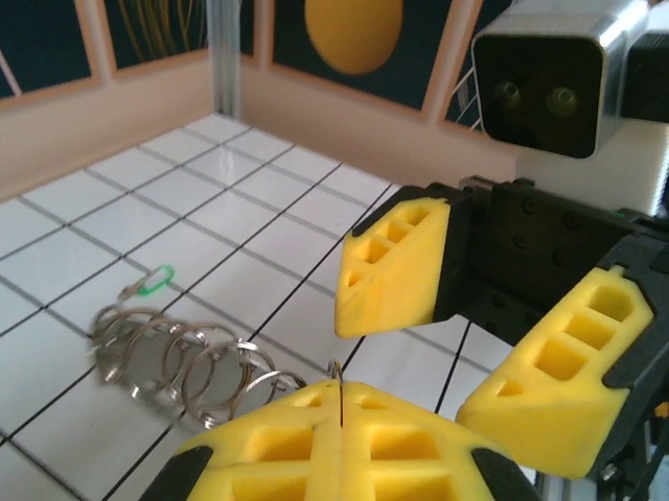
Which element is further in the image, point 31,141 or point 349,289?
point 31,141

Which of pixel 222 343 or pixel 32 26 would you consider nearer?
pixel 222 343

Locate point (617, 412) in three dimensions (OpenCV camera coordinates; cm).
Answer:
(6.7, 3.8, 9.6)

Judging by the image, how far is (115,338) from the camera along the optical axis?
1.354ft

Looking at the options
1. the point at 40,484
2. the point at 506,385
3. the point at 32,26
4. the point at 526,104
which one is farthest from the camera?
the point at 32,26

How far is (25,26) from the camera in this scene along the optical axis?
1.697 ft

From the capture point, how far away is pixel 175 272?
49.3cm

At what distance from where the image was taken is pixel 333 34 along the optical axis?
2.316 feet

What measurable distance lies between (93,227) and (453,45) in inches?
22.71

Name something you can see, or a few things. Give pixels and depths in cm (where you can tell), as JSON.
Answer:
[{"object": "keyring", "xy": [179, 360]}, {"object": "tiny green key", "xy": [157, 280], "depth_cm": 47.8}]

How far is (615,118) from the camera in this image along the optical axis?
0.404 feet

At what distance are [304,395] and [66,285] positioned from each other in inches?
18.63

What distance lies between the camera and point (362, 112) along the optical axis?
2.464 ft

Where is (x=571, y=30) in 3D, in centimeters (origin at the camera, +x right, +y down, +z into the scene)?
(6.4, -5.9, 10.9)

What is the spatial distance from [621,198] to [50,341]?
47.0 centimetres

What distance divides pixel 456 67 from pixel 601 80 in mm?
593

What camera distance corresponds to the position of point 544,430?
0.102 m

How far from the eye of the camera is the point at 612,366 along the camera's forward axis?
0.100 metres
